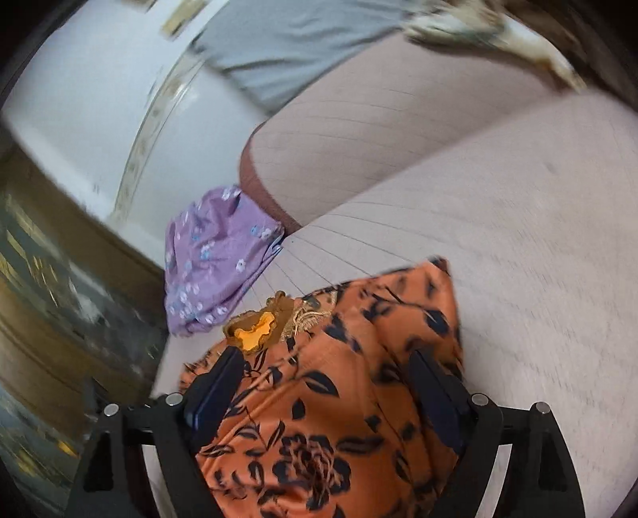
The z-distance from the camera to the point at 374,155 is 35.5 cm.
Between the point at 162,214 and the point at 243,296, the greater distance from the camera belongs to the point at 162,214.
Between the point at 449,130 and the point at 509,259, the object deeper in the scene is the point at 449,130.
Seen from the camera, the point at 446,158 lies at a depth of 28.9 cm.
Measured from the camera, the point at 378,320 is 19.2 cm away.
